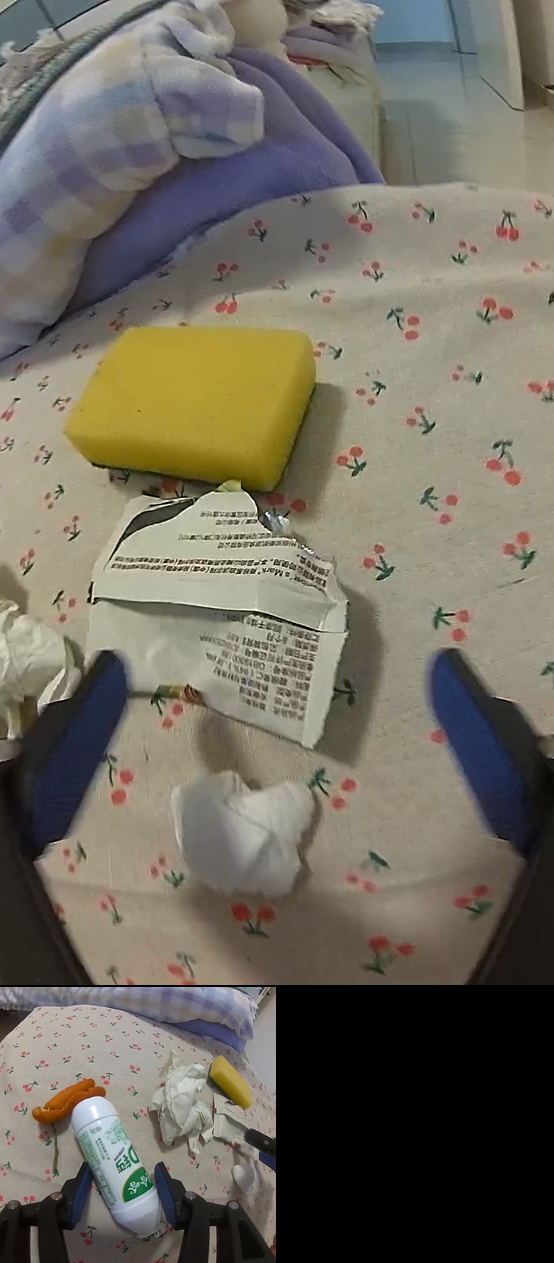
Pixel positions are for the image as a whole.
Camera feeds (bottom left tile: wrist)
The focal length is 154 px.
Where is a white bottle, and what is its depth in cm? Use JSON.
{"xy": [115, 1161], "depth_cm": 10.2}
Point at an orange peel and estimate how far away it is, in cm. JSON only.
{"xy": [69, 1104], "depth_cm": 12.6}
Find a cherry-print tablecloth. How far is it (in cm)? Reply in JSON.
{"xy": [4, 1084], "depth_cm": 13.6}
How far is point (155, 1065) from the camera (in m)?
0.192
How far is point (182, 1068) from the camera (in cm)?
13.4
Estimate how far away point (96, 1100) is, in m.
0.114
